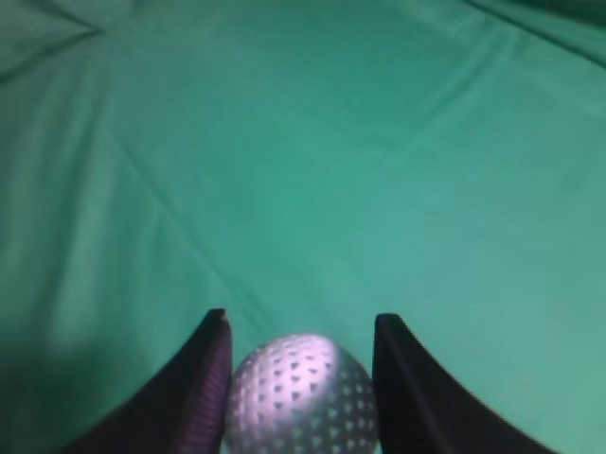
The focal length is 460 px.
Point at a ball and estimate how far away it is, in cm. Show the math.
Pixel: (301, 397)
Endpoints: (229, 393), (373, 393)
Span in pixels = 373 - 229 = 144 px
True span ≈ 3.2 cm
Depth = focal length * true span / span in pixels = 460 * 3.2 / 144 = 10.2 cm
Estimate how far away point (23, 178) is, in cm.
42.3
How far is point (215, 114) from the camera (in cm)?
48.3
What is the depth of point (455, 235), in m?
0.36
